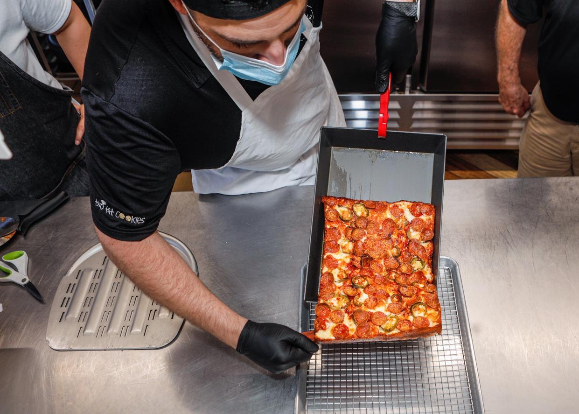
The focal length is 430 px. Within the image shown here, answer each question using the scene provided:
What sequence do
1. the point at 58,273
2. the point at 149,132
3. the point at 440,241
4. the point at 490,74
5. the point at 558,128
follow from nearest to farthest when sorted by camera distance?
the point at 149,132 → the point at 440,241 → the point at 58,273 → the point at 558,128 → the point at 490,74

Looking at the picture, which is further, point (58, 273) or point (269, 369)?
point (58, 273)

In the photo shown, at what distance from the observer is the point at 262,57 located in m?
1.04

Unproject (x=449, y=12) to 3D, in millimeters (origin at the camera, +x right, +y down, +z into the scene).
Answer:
(936, -1131, 2502)

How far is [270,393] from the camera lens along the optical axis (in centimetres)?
121

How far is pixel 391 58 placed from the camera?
143cm

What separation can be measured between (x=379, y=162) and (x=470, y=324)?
57 cm

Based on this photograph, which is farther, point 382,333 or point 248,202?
point 248,202

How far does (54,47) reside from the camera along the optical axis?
106 inches

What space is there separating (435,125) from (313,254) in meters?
2.07

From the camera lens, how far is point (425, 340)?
1253mm

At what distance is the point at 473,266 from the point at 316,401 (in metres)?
0.68

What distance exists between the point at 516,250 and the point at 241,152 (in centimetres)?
97

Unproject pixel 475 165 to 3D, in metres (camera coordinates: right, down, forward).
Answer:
(1.42, -0.32, 3.28)

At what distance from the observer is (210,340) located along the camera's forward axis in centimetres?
132

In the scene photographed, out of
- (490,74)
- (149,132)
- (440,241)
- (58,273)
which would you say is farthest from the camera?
(490,74)

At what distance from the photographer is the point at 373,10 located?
2.51 meters

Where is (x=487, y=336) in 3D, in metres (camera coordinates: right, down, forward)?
(0.58, 0.38, 1.27)

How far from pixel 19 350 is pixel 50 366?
0.43ft

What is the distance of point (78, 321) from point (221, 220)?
0.59m

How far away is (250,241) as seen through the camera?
5.12 ft

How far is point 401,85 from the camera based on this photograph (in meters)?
2.86
